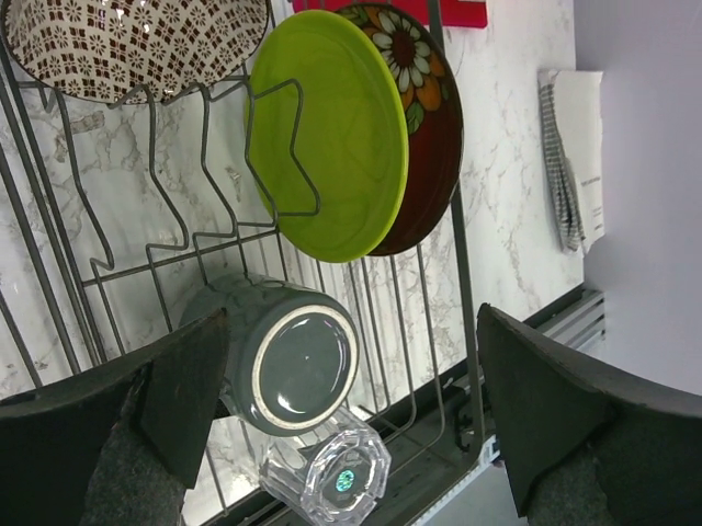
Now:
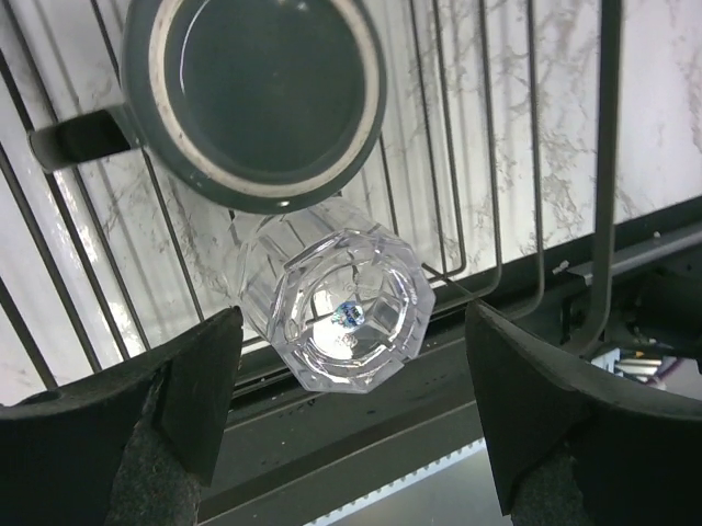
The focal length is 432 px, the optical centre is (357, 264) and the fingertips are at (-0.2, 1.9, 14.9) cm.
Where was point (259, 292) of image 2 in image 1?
[280, 475]
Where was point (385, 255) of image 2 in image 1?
[363, 440]
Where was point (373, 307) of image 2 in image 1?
[356, 472]
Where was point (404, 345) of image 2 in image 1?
[375, 491]
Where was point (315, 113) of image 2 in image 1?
[327, 375]
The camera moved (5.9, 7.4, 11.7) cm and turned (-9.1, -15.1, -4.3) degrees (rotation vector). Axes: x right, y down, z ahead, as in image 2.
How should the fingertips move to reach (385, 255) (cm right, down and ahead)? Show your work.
In image 1: (363, 440)
Lens distortion: small
Without the rotation = (363, 440) rotated by (9.1, 15.1, 4.3) degrees = (466, 373)
Parallax in y = 373 - 255 = 118 px
Pixels from centre = 373 - 264 = 109 px
Depth = (focal length * move down - pixels from centre * move ahead) / parallax = (432 * 7.4 - 109 * 11.7) / 118 = (3196.8 - 1275.3) / 118 = 1921.5 / 118 = 16.3 cm
Right of the camera = (x - centre x) * depth / focal length = (385 - 357) * 16.3 / 432 = 1.1 cm
Down from the camera = (y - centre y) * depth / focal length = (255 - 264) * 16.3 / 432 = -0.3 cm
Offset = (right, down, depth) - fingertips = (1.1, -0.3, 16.3) - (-0.2, 1.9, 14.9) = (1.3, -2.2, 1.4) cm
Would closing now pinch that exact spot? no
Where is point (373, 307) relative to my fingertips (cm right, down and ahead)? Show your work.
In image 1: (356, 472)
Lens distortion: small
Without the rotation = (356, 472) rotated by (9.1, 15.1, 4.3) degrees = (456, 401)
Parallax in y = 401 - 307 = 94 px
Pixels from centre = 401 - 264 = 137 px
Depth = (focal length * move down - pixels from centre * move ahead) / parallax = (432 * 7.4 - 137 * 11.7) / 94 = (3196.8 - 1602.9) / 94 = 1593.9 / 94 = 17.0 cm
Right of the camera = (x - centre x) * depth / focal length = (373 - 357) * 17.0 / 432 = 0.6 cm
Down from the camera = (y - centre y) * depth / focal length = (307 - 264) * 17.0 / 432 = 1.7 cm
Offset = (right, down, depth) - fingertips = (0.6, 1.7, 17.0) - (-0.2, 1.9, 14.9) = (0.8, -0.2, 2.1) cm
Would closing now pinch that exact spot? maybe
